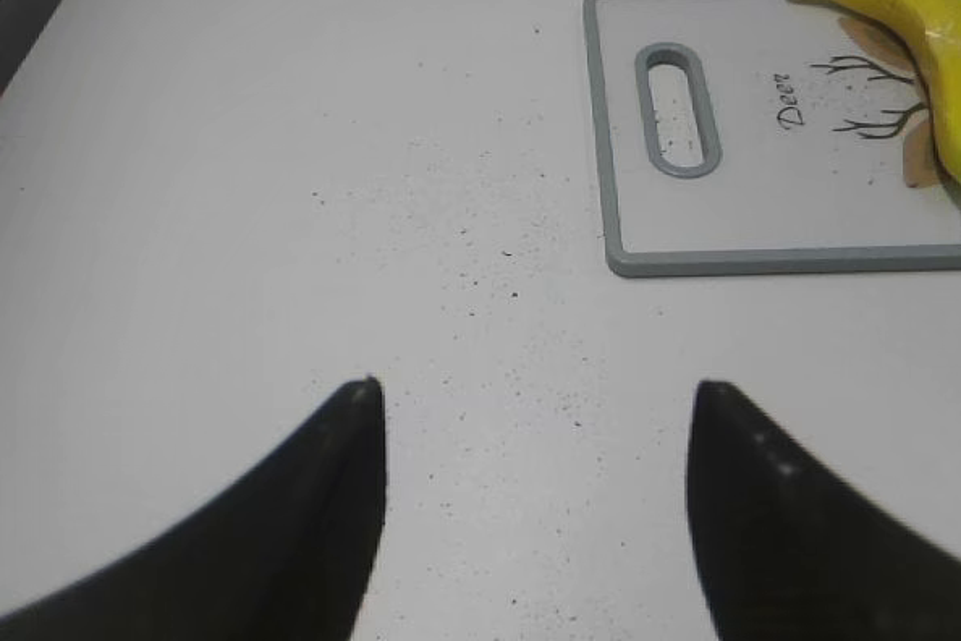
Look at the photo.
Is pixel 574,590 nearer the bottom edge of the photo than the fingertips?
yes

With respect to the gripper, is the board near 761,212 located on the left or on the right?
right

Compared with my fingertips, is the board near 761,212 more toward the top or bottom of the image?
top

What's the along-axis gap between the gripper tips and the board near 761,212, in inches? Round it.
12 in

